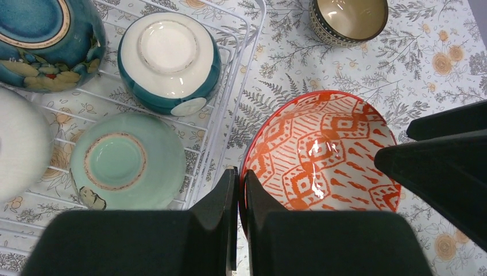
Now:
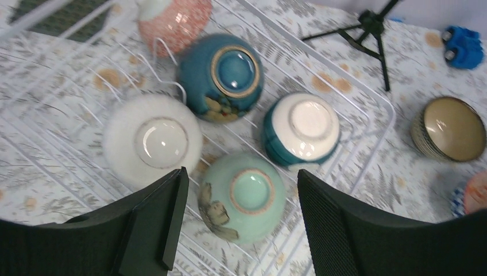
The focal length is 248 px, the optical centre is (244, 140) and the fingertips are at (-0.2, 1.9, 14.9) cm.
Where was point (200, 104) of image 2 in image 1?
[6, 73]
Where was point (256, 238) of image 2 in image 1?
[155, 208]
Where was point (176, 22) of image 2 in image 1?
out of view
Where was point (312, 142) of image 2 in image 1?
[179, 74]
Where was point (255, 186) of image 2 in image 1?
[122, 152]
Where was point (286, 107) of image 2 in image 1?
[132, 40]
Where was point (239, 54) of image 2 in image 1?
out of view
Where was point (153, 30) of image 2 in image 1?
out of view
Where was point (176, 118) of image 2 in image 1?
out of view
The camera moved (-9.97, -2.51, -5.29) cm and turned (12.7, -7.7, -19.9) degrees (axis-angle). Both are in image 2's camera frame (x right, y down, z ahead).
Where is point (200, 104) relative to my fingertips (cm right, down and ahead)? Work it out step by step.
Match in image 1: (6, 73)
Lens distortion: small
Corrected for the turn = (6, 73) rotated by (-12.7, 7.7, 19.9) degrees = (95, 73)
Parallax in x = 95 - 200 = -105 px
Pixels from centre = 95 - 244 = -149 px
Depth = (focal length * move right - pixels from centre * move ahead) / parallax = (248 * (-9.97) - (-149) * (-5.29)) / (-105) = (-2472.56 - 788.21) / (-105) = -3260.77 / (-105) = 31.1 cm
Right of the camera = (x - centre x) * depth / focal length = (200 - 244) * 31.1 / 248 = -5.5 cm
Down from the camera = (y - centre y) * depth / focal length = (104 - 140) * 31.1 / 248 = -4.5 cm
From the fingertips = (right, down, depth) - fingertips = (-5.5, -4.5, 31.1) - (-0.2, 1.9, 14.9) = (-5.3, -6.4, 16.2) cm
Between the fingers? no
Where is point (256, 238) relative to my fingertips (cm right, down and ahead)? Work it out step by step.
Match in image 1: (155, 208)
Lens distortion: small
Corrected for the turn = (155, 208) rotated by (-12.7, 7.7, 19.9) degrees = (158, 235)
Parallax in x = 158 - 256 = -98 px
Pixels from centre = 158 - 244 = -86 px
Depth = (focal length * move right - pixels from centre * move ahead) / parallax = (248 * (-9.97) - (-86) * (-5.29)) / (-98) = (-2472.56 - 454.94) / (-98) = -2927.5 / (-98) = 29.9 cm
Right of the camera = (x - centre x) * depth / focal length = (256 - 244) * 29.9 / 248 = 1.4 cm
Down from the camera = (y - centre y) * depth / focal length = (238 - 140) * 29.9 / 248 = 11.8 cm
From the fingertips = (right, down, depth) - fingertips = (1.4, 11.8, 29.9) - (-0.2, 1.9, 14.9) = (1.6, 9.9, 15.0) cm
Between the fingers? no
